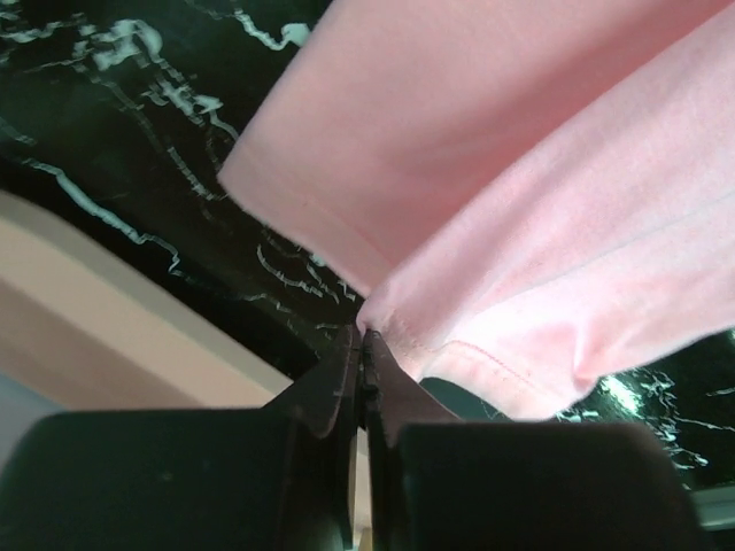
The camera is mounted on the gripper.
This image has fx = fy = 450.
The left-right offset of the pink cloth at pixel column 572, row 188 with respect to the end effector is 0.06 m to the right.
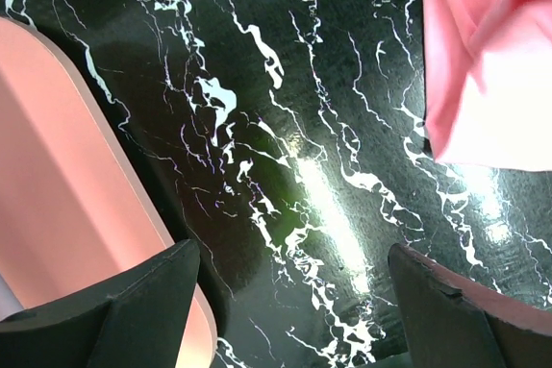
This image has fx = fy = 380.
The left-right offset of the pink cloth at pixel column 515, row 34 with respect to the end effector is 0.14 m to the right.
